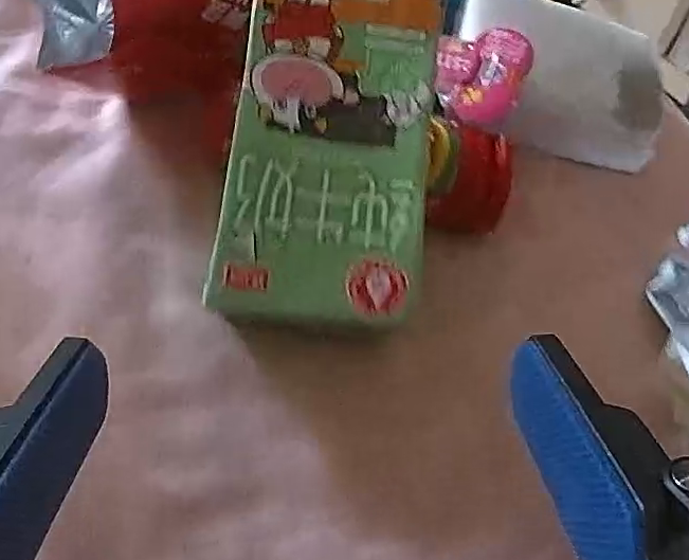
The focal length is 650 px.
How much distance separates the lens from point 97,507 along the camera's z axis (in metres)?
0.132

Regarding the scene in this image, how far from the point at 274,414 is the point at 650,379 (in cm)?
11.0

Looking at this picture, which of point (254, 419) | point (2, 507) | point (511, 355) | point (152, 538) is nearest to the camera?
point (2, 507)

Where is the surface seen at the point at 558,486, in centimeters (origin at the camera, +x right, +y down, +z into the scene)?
(3.4, 3.3, 9.6)

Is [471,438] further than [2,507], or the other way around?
[471,438]

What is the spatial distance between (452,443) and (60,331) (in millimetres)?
100

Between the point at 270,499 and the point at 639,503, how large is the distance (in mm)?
88

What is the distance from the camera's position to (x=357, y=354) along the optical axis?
16.6 centimetres

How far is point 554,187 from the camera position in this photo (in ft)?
0.703

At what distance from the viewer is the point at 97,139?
185mm

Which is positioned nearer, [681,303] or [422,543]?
[422,543]

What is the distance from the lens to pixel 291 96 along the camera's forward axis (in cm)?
14.3

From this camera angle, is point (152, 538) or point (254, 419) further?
point (254, 419)

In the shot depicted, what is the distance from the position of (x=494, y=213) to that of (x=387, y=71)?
0.202ft

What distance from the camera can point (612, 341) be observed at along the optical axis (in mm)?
184

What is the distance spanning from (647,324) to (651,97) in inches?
3.22

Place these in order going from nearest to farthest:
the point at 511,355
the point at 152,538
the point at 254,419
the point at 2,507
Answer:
1. the point at 2,507
2. the point at 152,538
3. the point at 254,419
4. the point at 511,355

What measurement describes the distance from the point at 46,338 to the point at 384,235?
0.283 feet

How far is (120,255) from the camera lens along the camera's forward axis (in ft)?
0.547

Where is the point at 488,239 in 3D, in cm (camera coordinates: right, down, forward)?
(4.4, -1.2, 19.6)

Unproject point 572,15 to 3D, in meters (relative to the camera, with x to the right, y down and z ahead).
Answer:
(0.081, -0.090, 0.206)

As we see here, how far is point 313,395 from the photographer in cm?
15.8

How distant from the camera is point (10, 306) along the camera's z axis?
0.497 ft
